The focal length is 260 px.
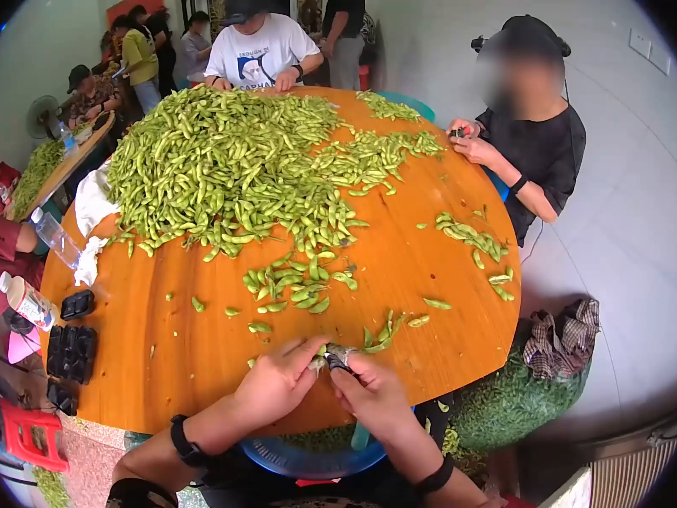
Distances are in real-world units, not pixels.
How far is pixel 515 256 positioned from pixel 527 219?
1.306ft

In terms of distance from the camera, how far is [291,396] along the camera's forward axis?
0.824ft

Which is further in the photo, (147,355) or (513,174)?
(513,174)

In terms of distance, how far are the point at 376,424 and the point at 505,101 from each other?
38.43 inches

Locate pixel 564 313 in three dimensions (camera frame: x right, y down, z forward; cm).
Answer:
(88.3, 23.0, 70.4)

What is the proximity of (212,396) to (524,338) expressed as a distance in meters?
0.90

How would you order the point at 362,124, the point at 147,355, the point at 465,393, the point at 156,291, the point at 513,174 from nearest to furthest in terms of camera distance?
1. the point at 147,355
2. the point at 156,291
3. the point at 513,174
4. the point at 362,124
5. the point at 465,393

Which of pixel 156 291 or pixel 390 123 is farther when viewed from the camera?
pixel 390 123

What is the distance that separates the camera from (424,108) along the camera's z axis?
1.55 metres

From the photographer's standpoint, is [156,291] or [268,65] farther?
[268,65]

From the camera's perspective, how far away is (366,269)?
1.387 feet

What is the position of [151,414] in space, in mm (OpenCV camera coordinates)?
(-273, 238, 252)

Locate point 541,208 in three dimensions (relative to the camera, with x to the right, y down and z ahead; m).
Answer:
(0.603, -0.133, 0.587)

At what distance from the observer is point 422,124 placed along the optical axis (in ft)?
2.49

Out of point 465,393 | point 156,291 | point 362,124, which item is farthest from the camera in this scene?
point 465,393

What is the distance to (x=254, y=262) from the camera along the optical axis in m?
0.42

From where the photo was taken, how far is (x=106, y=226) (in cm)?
43.6

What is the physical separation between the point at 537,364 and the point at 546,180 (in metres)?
0.57

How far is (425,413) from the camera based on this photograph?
437 millimetres

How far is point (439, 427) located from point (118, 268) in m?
0.74

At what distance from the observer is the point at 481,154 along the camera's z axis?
0.60 m

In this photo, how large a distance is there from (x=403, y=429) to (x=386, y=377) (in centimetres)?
6.3

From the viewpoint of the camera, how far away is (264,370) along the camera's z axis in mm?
247
